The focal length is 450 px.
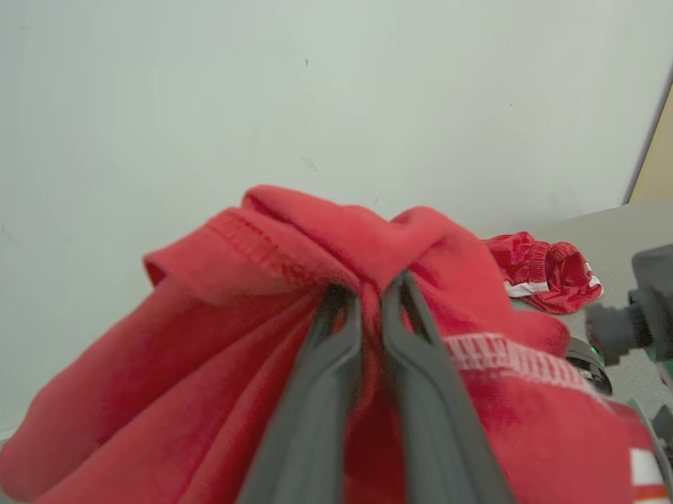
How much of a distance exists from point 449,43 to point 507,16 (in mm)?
174

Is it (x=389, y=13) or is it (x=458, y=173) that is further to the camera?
(x=458, y=173)

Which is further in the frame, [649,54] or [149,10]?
[649,54]

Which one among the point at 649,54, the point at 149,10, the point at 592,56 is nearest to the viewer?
the point at 149,10

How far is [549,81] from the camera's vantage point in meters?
1.05

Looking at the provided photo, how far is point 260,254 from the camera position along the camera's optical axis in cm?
9.4

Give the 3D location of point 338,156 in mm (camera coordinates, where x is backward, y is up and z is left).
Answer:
(-792, 169, -5)

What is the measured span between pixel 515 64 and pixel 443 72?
0.750 ft

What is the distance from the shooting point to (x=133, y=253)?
2.148ft

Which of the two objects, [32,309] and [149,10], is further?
[32,309]

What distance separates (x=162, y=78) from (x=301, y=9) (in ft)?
0.75

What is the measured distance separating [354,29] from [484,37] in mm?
330

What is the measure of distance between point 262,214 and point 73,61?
1.830ft

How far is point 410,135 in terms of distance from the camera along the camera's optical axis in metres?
0.87

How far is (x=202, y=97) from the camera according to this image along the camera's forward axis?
62.3 centimetres

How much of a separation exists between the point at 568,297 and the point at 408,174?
1.467 feet

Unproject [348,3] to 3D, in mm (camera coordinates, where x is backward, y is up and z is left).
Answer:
(-688, 391, -19)

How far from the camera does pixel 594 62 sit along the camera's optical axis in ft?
3.72

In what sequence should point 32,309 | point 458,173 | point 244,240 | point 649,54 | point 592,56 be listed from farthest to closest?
point 649,54, point 592,56, point 458,173, point 32,309, point 244,240

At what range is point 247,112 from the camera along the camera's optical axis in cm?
66.7

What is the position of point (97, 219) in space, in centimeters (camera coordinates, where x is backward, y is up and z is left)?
(-61.1, 4.3, 32.0)

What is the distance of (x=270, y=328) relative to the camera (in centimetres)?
9.4

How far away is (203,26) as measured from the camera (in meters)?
0.59
